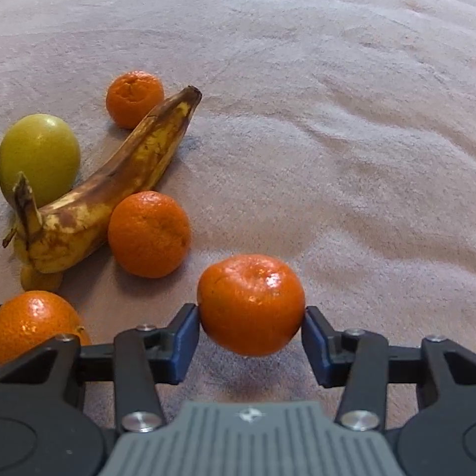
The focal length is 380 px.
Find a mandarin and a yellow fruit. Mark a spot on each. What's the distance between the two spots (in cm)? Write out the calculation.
Mandarin: pixel (250, 298), depth ≈ 14.0 cm
Yellow fruit: pixel (40, 145), depth ≈ 20.2 cm
Offset across the image ≈ 15.2 cm
Depth offset = 20.2 - 14.0 = 6.2 cm
Straight-line distance = √(offset across the image² + depth offset²) = √(15.2² + 6.2²) = 16.4 cm
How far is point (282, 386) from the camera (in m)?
0.177
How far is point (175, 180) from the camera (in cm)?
24.4
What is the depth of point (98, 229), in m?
0.195
